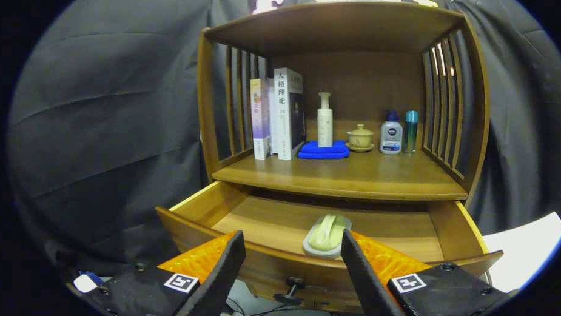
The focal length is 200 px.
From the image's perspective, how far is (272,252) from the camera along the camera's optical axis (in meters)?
0.20

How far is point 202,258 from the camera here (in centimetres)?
10.0

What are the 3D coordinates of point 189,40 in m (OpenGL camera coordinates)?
(-0.529, 0.742, -0.838)

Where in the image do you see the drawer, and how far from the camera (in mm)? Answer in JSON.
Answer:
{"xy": [281, 221], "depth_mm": 417}

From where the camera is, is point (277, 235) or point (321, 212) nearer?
point (277, 235)

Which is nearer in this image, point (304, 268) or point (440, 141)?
point (304, 268)

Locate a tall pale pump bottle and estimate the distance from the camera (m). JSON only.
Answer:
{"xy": [324, 119], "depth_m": 0.527}

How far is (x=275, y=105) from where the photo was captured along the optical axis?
0.50 m

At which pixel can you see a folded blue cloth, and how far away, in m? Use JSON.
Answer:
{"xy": [324, 150], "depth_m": 0.491}

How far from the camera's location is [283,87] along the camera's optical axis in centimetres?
45.5

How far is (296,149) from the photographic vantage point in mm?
542

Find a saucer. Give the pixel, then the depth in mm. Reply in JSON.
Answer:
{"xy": [359, 149], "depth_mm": 519}

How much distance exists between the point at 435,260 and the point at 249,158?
511mm

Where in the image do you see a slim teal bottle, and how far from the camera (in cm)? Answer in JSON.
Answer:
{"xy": [411, 131], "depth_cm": 45.4}

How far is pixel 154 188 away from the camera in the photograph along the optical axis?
78.9cm

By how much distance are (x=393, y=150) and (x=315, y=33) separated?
1.350 ft

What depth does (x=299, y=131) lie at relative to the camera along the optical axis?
1.849 feet

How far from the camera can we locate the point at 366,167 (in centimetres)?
41.0

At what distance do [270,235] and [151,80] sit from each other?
0.92m

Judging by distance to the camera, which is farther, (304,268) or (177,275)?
(304,268)

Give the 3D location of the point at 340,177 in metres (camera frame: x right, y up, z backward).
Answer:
(0.116, -0.043, -0.371)

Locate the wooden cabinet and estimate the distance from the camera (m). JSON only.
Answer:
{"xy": [341, 26], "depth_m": 0.332}

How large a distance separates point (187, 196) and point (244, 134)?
0.62 meters
